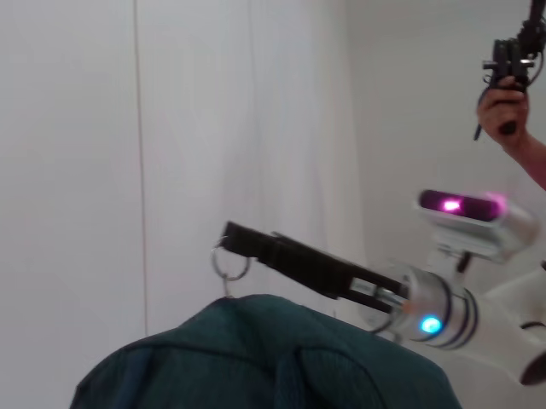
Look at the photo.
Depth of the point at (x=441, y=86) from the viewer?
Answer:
Depth: 156.8 centimetres.
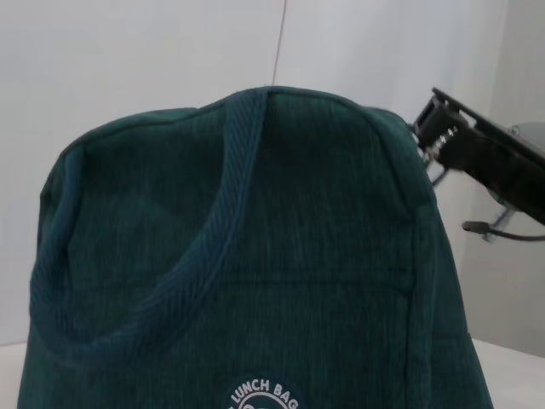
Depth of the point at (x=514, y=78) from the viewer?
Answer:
Depth: 147.1 centimetres.
